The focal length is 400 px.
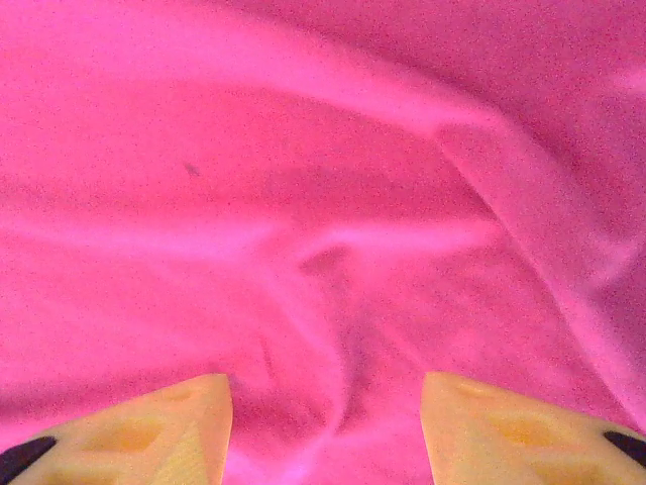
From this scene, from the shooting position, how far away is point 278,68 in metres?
0.12

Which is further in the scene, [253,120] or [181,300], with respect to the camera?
[181,300]

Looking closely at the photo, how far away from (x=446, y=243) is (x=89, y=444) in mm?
104

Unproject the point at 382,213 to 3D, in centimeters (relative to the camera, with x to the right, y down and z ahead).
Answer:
(2.0, -1.0, 12.7)

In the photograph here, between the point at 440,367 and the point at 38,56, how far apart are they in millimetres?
186

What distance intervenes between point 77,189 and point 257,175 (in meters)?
0.09

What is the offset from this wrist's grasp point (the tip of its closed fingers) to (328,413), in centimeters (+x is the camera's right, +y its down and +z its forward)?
(0.3, 3.6, 7.4)

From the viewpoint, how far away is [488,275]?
124 millimetres

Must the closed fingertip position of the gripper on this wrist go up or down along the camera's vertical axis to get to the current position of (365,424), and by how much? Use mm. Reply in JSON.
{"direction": "down", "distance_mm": 39}

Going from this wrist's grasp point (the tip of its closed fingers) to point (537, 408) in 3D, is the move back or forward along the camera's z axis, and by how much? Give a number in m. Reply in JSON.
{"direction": "back", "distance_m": 0.023}

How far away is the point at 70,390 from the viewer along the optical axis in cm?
20.9

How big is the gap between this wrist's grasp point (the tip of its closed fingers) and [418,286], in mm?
56

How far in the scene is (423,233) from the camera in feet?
0.41

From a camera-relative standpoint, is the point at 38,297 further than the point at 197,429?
Yes

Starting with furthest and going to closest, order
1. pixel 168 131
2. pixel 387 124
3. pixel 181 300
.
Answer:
pixel 181 300 → pixel 168 131 → pixel 387 124

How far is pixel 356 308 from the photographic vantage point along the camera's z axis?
5.64 inches

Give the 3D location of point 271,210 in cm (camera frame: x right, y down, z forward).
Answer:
(-1.7, -1.2, 13.9)

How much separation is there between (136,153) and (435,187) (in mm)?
109

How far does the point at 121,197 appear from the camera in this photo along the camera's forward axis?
159 mm

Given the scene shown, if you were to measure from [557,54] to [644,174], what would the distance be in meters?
0.04

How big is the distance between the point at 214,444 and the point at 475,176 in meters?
0.10

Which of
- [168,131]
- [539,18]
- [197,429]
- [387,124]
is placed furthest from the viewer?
[168,131]

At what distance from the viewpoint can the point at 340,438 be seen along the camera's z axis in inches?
6.69

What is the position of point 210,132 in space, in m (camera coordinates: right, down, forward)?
(-0.037, -0.038, 0.135)

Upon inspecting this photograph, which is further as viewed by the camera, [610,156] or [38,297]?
[38,297]

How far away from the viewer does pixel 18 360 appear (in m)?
0.21

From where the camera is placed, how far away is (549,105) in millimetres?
102
